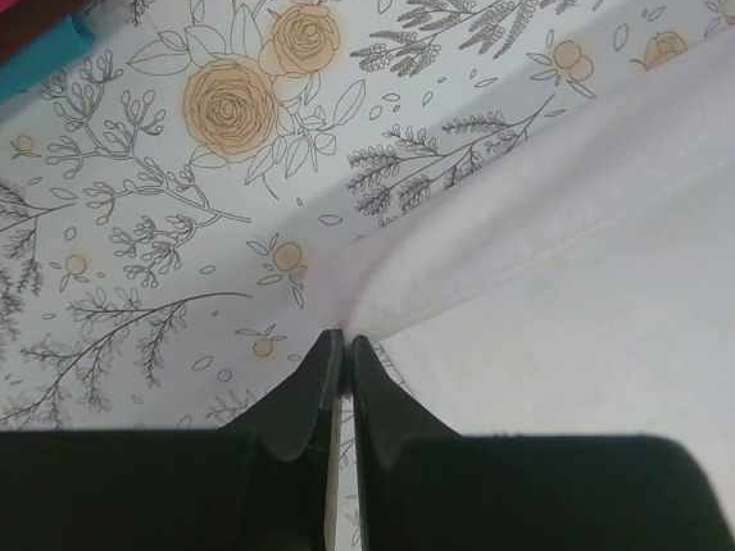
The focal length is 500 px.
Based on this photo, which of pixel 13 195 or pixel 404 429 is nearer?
pixel 404 429

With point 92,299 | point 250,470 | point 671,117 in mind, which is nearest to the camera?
point 250,470

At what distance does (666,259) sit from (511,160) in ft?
0.26

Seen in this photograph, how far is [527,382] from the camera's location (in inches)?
8.83

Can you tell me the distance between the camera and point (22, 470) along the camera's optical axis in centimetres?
3.1

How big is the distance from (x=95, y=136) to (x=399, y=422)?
0.627 ft

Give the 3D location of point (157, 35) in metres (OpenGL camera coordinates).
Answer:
(-0.085, 0.097, -0.200)

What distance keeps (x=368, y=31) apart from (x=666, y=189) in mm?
134

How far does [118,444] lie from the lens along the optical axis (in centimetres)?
3.2

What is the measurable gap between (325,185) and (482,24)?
88 mm

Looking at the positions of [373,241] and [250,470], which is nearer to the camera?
[250,470]

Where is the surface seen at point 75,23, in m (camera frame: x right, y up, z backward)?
(-0.113, 0.097, -0.189)

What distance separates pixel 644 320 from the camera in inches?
8.65

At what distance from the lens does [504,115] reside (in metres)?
0.20

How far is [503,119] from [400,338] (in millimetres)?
100

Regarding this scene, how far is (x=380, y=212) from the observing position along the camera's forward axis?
212mm

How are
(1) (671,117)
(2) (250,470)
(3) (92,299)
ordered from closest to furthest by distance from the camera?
(2) (250,470) < (1) (671,117) < (3) (92,299)

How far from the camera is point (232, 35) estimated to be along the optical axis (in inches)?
7.88

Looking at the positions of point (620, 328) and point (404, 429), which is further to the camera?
point (620, 328)

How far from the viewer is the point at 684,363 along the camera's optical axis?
223 millimetres

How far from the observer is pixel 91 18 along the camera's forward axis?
199 millimetres

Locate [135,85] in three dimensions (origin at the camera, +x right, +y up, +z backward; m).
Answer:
(-0.095, 0.078, -0.203)

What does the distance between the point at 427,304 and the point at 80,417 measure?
0.571 ft
